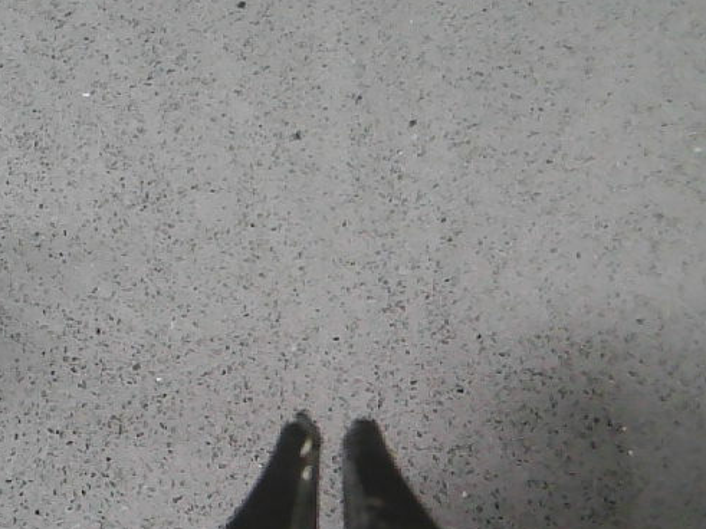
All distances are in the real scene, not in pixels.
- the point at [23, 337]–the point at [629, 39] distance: 34 cm
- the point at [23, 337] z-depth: 33 cm
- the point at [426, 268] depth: 34 cm
